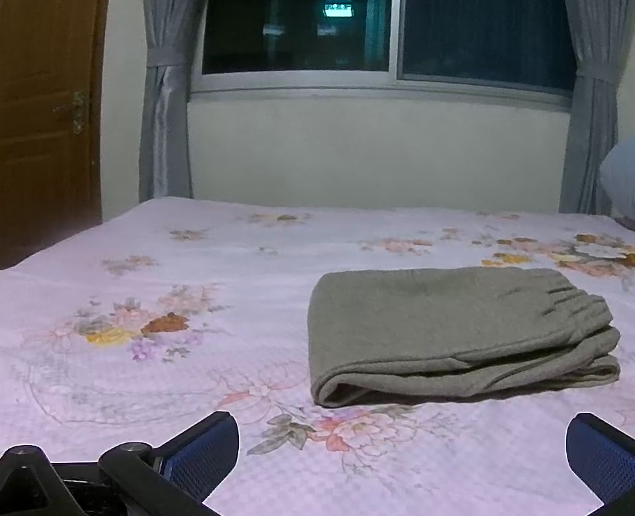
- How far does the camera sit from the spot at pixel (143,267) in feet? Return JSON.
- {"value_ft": 2.6}
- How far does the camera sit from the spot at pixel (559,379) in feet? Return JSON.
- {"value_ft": 1.3}
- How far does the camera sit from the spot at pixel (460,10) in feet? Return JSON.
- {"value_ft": 5.9}
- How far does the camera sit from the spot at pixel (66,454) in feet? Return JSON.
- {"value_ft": 1.0}
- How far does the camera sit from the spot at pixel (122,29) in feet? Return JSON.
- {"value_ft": 5.9}
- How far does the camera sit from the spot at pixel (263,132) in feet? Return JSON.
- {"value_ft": 6.2}
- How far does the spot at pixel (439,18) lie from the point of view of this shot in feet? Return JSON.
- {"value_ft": 5.9}
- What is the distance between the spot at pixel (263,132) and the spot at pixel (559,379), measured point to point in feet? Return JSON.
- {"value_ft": 5.4}
